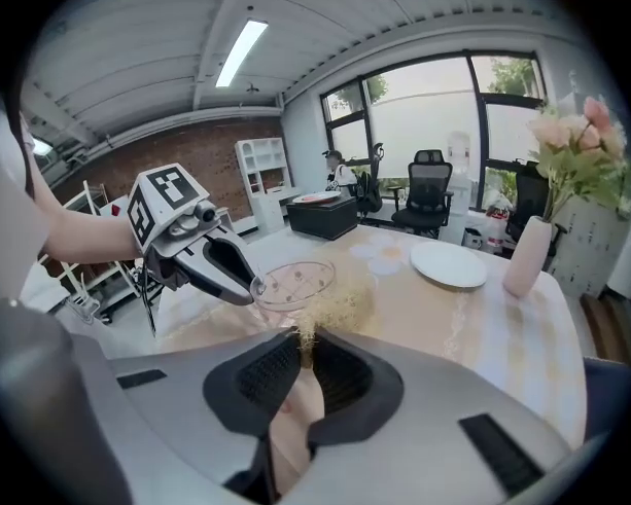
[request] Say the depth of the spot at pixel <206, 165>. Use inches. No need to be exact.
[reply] 91 inches.
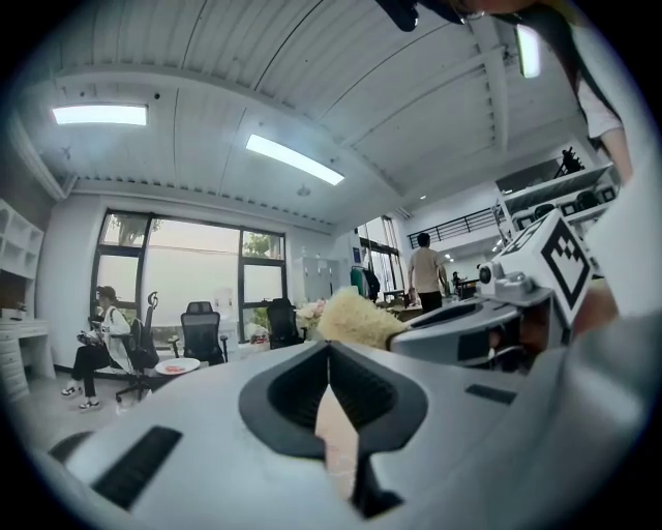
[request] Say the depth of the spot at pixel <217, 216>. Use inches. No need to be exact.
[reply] 92 inches.
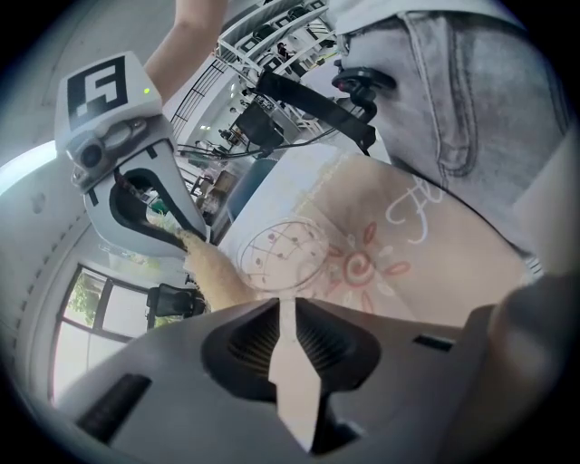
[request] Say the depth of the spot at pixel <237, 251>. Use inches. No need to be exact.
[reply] 15 inches.
